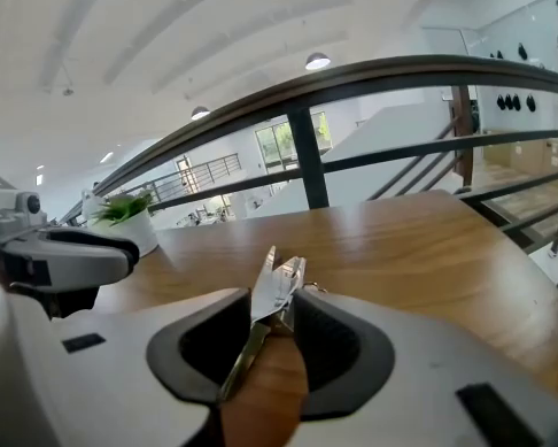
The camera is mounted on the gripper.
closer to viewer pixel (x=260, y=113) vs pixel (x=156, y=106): pixel (x=260, y=113)
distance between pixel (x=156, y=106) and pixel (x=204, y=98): 1.69 m
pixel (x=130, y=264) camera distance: 0.11 m
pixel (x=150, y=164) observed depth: 0.57 m
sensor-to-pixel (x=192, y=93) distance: 4.36 m
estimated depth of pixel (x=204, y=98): 4.82 m
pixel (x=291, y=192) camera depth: 2.11 m
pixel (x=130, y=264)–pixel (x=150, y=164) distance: 0.66 m
